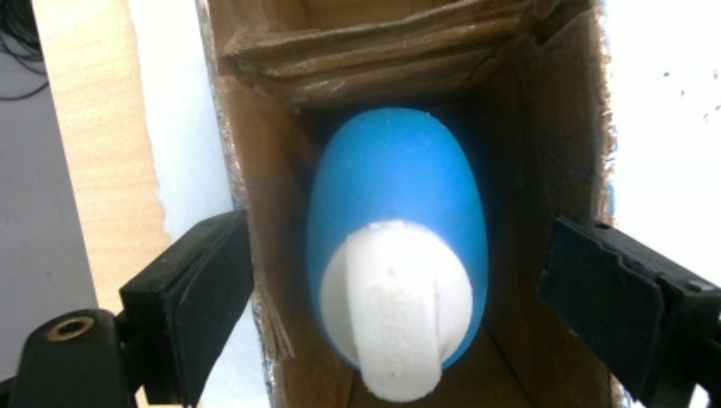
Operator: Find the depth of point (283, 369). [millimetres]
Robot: 112 mm
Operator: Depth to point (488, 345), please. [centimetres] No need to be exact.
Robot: 21 cm
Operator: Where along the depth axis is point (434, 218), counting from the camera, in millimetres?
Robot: 93 mm
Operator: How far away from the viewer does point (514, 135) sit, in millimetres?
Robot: 151 mm
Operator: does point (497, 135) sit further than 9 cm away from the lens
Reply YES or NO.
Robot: YES
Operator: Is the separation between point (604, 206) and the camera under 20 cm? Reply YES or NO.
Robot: YES
